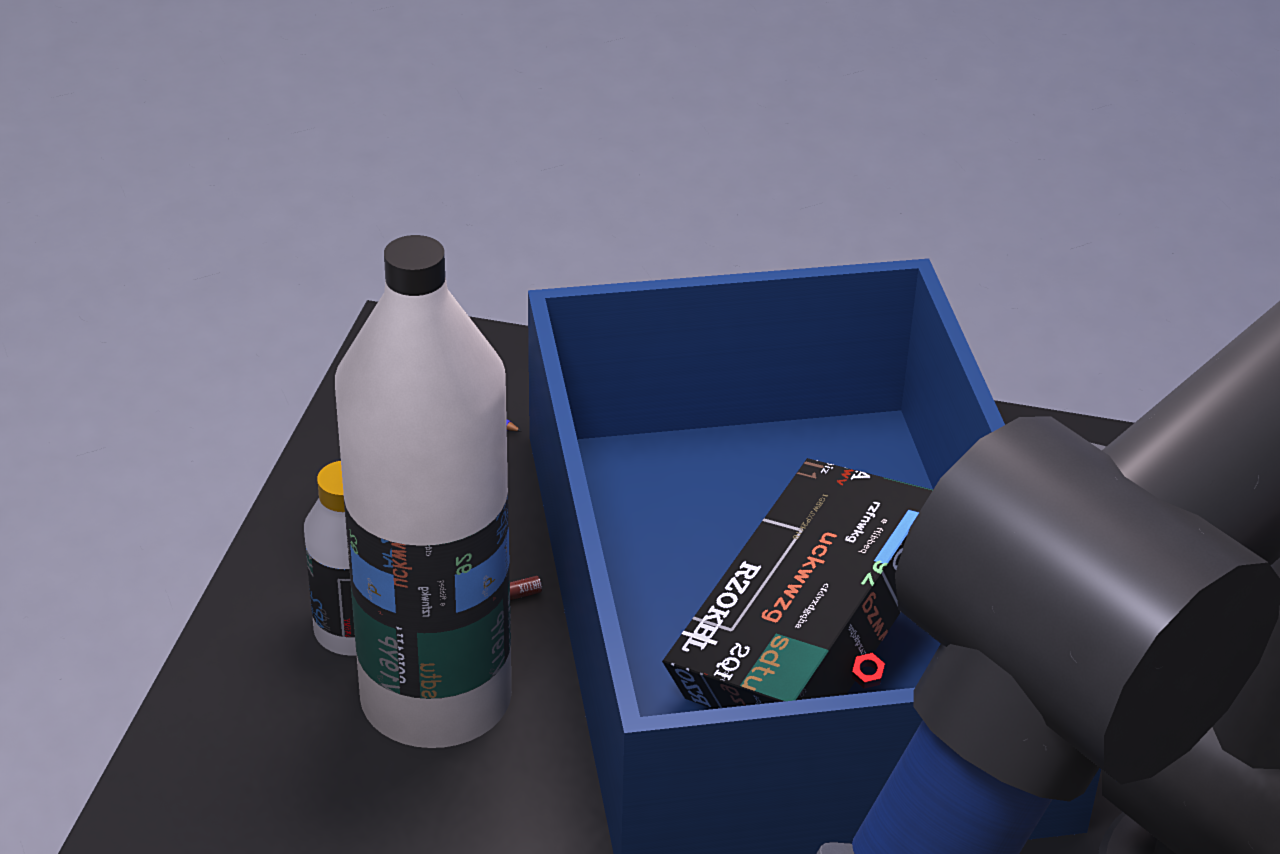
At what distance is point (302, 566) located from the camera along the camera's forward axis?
1402 mm

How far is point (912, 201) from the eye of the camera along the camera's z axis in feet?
9.24

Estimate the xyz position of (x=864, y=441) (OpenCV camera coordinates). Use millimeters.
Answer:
(148, 10, 1503)

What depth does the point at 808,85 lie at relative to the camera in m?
3.03

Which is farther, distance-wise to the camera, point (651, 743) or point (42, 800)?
point (42, 800)

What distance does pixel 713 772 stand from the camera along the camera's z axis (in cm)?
116.8

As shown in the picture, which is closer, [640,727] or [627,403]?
[640,727]

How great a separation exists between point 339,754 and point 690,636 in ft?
0.69

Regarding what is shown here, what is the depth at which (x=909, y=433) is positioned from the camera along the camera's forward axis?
151.0 centimetres

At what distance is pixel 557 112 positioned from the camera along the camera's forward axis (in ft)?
9.71

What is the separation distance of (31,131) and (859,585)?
1.91m

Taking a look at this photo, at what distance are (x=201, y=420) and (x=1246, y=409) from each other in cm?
172.3

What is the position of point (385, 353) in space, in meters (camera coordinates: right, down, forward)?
(-0.127, -0.037, 1.137)

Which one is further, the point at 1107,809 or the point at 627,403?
the point at 627,403

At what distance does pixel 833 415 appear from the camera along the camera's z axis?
1.52 meters

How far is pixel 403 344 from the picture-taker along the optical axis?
1133mm

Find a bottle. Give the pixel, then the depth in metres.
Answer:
(426,508), 1.174 metres

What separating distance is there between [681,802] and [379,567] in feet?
0.66
